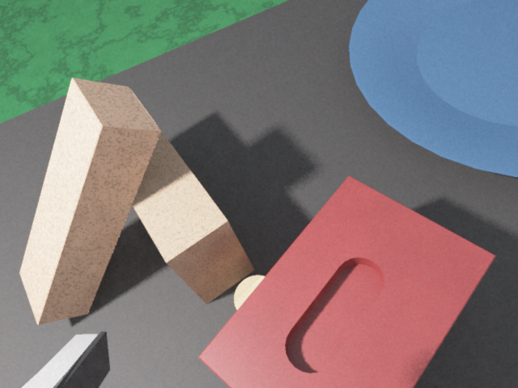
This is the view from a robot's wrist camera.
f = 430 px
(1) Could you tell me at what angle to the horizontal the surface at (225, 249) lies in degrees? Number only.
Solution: 90
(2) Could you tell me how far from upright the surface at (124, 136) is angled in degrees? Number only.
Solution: 0
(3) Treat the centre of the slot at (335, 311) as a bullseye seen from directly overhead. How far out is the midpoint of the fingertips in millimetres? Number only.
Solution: 36
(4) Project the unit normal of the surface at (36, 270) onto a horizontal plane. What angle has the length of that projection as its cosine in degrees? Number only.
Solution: 45
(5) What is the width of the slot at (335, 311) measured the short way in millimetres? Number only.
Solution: 23
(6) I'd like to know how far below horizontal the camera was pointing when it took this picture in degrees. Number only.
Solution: 56
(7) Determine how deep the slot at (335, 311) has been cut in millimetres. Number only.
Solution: 9
